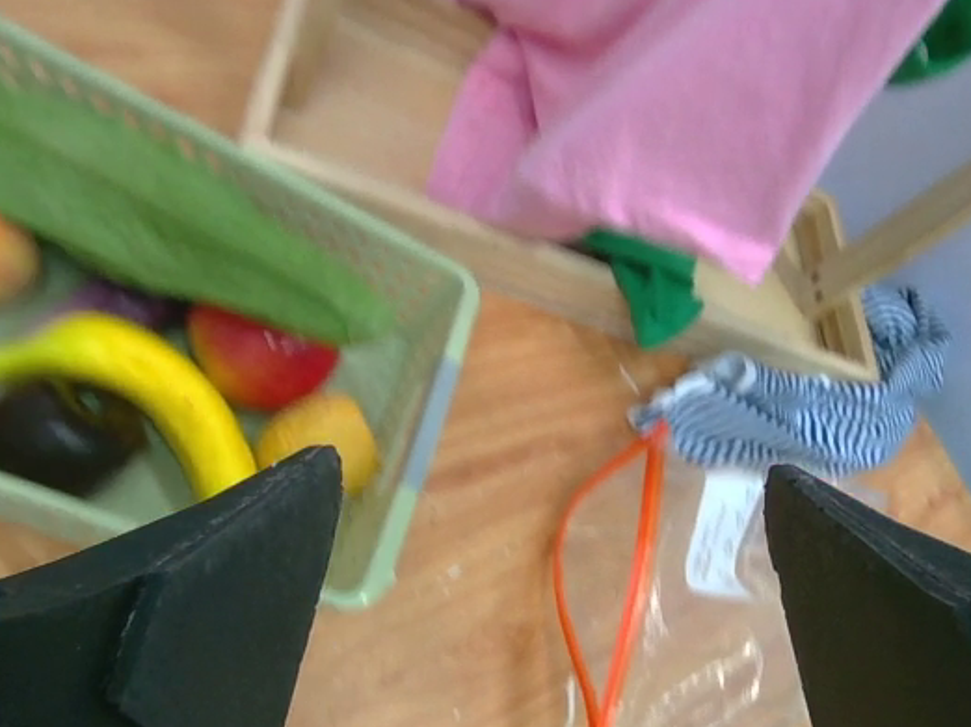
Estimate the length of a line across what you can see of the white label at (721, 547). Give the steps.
Actual size ≈ 7.6 cm
Endpoints: (716, 596), (731, 468)
Apparent size = √((731 - 716)² + (596 - 468)²) = 129 px
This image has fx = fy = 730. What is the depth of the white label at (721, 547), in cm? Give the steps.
Distance from the camera = focal length · actual size / apparent size = 730 · 7.6 / 129 = 43.0 cm
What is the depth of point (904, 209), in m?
0.665
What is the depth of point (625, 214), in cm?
36.2
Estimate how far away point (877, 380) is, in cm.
67.3
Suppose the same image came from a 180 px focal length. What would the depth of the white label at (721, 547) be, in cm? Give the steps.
Distance from the camera = focal length · actual size / apparent size = 180 · 7.6 / 129 = 10.6 cm
